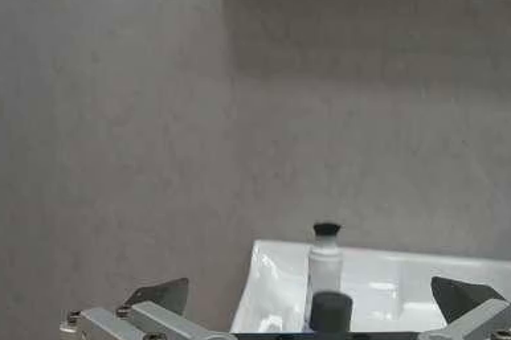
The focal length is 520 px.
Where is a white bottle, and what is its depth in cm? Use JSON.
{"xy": [325, 254], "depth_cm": 55.4}
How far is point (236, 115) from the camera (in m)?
0.749
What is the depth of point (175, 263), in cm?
78.4
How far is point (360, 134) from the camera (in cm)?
74.6
